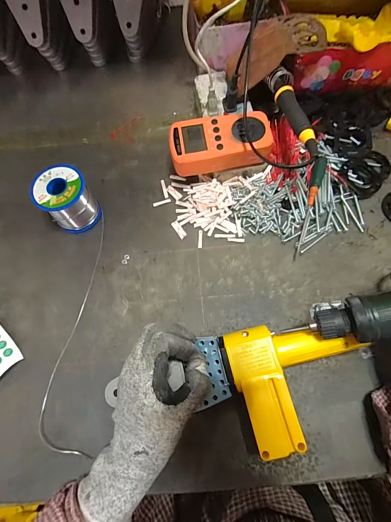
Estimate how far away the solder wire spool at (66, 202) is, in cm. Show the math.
Opposite edges: (46, 169), (82, 232)
True span ≈ 9.8 cm
Span in pixels = sqrt((82 - 46)^2 + (232 - 169)^2) = 73 px
Focal length ≈ 280 px
Distance = focal length * true span / span in pixels = 280 * 9.8 / 73 = 37.6 cm
